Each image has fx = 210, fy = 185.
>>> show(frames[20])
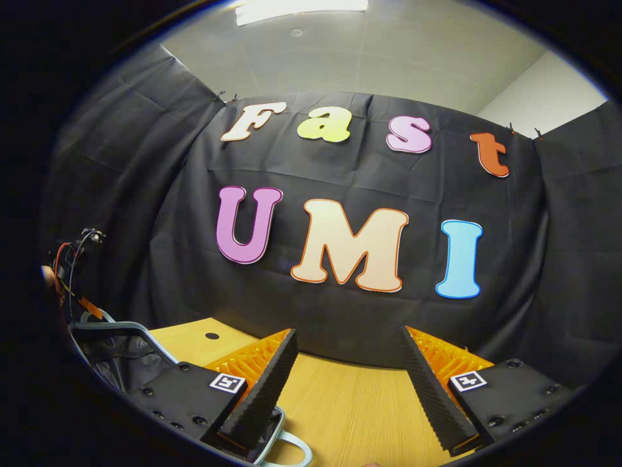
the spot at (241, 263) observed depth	0.70 meters
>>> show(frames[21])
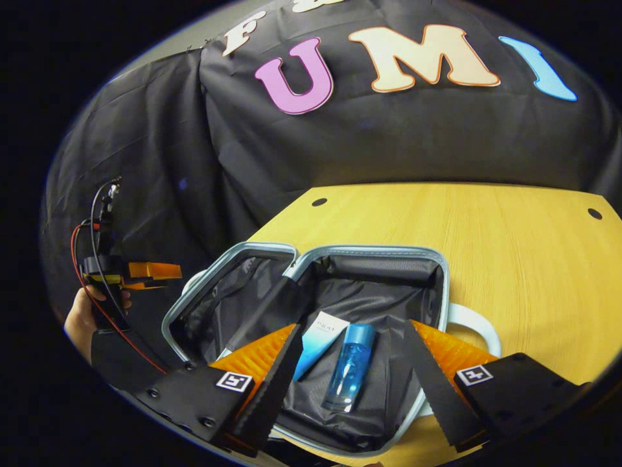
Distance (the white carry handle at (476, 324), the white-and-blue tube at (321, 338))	0.21 meters
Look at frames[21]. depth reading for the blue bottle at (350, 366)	0.20 meters
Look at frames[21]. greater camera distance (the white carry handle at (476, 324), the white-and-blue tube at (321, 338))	The white-and-blue tube
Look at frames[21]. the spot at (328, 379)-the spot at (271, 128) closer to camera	The spot at (328, 379)
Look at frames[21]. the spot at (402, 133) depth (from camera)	0.48 meters
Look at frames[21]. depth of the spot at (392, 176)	0.58 meters
